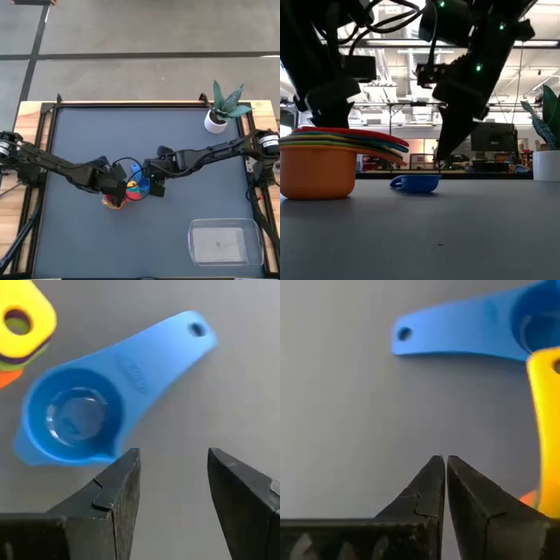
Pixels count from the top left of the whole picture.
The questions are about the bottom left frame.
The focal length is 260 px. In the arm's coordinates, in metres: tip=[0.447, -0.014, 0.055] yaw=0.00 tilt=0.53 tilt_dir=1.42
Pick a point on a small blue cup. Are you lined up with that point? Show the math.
Small blue cup: pixel (72, 420)
Going straight down, the gripper lands at: (163, 463)
Offset right in the picture ≈ -0.059 m
Offset up in the picture ≈ 0.026 m
Picture right, in the arm's axes = (cos(yaw), sin(yaw)) = (cos(0.00), sin(0.00)) = (1.000, 0.000)
Picture up, in the arm's axes = (-sin(yaw), cos(yaw)) = (0.000, 1.000)
Move = offset right × picture right + offset up × picture up = -0.059 × (1.000, 0.000) + 0.026 × (0.000, 1.000) = (-0.059, 0.026) m
New position = tip + move = (0.447, -0.014) + (-0.059, 0.026) = (0.388, 0.012) m
Length of the move = √((-0.059)² + 0.026²) = 0.064 m
Lined up (within 0.02 m)? 0.064 ≥ 0.02, so no
